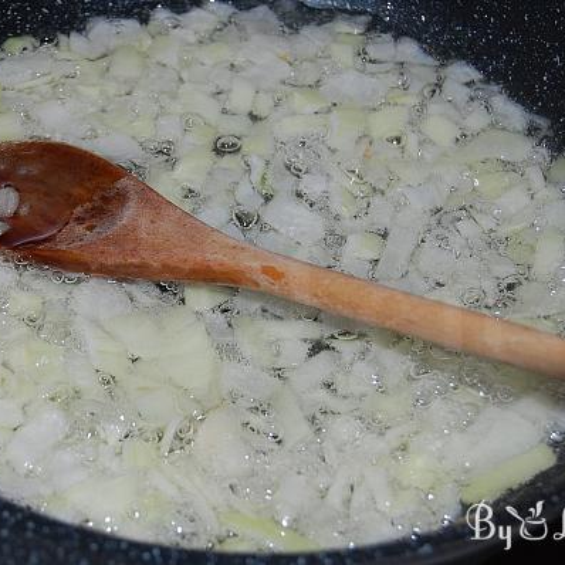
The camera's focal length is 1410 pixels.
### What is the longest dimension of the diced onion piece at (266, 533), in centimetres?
2.8 centimeters

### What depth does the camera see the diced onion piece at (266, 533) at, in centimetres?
39.4 centimeters

